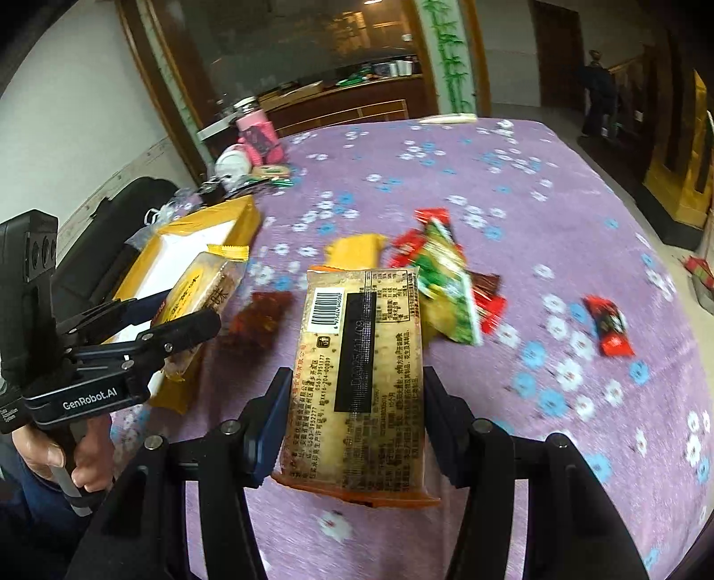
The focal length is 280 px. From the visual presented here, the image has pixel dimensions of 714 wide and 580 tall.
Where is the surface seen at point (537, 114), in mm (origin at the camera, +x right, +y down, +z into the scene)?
(2509, -2564, 2493)

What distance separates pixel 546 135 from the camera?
0.405 metres

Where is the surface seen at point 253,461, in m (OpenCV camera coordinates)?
(-0.030, 0.047, 0.066)

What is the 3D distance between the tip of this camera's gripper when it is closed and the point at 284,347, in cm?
12.3

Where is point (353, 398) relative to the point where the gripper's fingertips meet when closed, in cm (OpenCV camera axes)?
(-0.2, 0.3, -2.2)

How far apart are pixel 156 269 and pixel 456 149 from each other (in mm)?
582

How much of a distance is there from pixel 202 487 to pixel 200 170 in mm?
1971

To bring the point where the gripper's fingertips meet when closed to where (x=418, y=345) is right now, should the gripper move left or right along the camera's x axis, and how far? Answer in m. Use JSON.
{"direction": "right", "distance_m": 0.026}

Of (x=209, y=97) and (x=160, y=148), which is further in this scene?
(x=160, y=148)

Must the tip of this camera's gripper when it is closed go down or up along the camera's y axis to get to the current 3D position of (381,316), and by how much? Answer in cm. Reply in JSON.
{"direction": "up", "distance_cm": 2.9}

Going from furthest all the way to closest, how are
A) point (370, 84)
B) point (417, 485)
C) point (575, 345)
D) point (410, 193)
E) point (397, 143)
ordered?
point (370, 84) > point (397, 143) > point (410, 193) > point (575, 345) > point (417, 485)

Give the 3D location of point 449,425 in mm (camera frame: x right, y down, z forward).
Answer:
(29, 39, 77)

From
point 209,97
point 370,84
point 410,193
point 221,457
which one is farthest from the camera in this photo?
point 209,97

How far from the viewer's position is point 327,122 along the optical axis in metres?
1.064

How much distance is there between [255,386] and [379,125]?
2.056 feet

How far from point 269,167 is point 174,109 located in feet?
4.854

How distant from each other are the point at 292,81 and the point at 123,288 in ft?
4.476

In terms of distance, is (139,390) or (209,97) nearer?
(139,390)

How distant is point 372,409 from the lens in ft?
0.338

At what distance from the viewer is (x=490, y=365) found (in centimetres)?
17.8

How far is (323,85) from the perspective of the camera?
1.006 meters

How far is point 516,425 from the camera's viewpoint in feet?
0.473

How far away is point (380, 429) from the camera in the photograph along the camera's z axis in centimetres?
9.8

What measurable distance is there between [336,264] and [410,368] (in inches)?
6.07

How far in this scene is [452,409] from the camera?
0.276ft

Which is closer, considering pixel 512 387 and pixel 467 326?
pixel 512 387

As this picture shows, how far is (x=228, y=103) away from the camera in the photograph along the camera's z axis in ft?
3.906
